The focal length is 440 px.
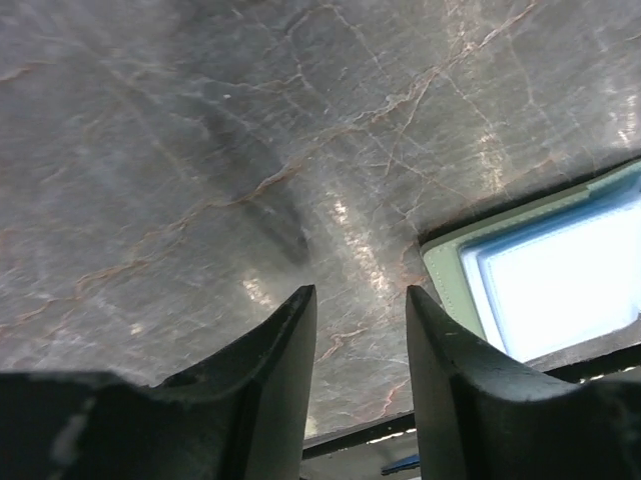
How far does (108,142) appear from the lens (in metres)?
0.112

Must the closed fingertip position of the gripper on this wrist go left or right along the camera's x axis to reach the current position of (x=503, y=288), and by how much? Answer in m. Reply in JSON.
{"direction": "right", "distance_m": 0.055}

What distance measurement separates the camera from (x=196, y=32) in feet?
0.309

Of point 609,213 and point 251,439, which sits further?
point 609,213

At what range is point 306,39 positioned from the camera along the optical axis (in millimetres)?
96

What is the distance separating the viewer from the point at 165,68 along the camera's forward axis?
100mm

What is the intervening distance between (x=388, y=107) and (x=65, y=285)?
11.9 cm

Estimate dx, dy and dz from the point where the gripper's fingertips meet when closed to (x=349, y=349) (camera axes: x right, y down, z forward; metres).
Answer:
(0.000, 0.032, 0.054)

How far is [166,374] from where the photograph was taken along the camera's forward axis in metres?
0.202

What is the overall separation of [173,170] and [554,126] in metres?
0.107

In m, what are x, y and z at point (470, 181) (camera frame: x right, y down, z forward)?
(0.047, -0.018, 0.131)

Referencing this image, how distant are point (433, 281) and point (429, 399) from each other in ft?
0.240

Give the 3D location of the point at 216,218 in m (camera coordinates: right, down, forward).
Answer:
(-0.031, -0.006, 0.134)

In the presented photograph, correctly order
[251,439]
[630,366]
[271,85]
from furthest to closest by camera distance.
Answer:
[630,366] > [271,85] > [251,439]

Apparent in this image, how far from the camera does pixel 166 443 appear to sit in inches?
1.82

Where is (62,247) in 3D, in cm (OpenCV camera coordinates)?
(-7.6, 0.2, 13.8)

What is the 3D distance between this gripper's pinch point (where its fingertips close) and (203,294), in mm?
57

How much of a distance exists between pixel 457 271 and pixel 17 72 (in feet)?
0.449

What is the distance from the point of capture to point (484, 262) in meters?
0.148

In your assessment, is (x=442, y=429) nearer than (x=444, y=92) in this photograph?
Yes

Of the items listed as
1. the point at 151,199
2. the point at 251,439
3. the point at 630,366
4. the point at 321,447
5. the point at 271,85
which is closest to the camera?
the point at 251,439

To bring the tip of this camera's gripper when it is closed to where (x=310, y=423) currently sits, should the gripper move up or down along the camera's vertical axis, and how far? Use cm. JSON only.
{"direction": "down", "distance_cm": 9.4}

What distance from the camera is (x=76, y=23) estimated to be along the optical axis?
9.2 cm

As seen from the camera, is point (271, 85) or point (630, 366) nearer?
point (271, 85)

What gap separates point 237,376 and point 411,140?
7.6 centimetres

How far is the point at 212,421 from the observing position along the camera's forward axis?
50 mm

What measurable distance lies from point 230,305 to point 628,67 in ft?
0.484
